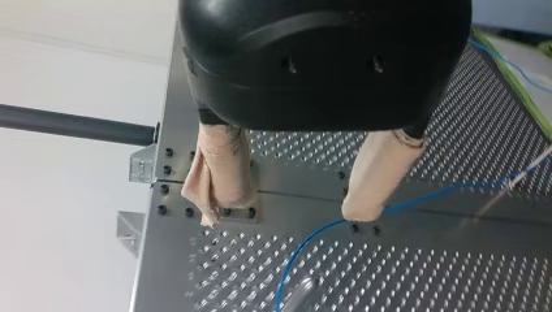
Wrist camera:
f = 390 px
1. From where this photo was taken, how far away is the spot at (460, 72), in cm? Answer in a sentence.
The depth is 94.6 cm.
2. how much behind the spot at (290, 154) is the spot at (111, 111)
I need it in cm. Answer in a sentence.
It's 18.0 cm deeper.
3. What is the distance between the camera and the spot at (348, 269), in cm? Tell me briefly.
Maybe 47.2 cm.
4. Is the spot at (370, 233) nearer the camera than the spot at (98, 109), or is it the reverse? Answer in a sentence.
The spot at (370, 233) is nearer.
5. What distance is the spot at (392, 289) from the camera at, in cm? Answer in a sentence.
It's about 46.9 cm away.
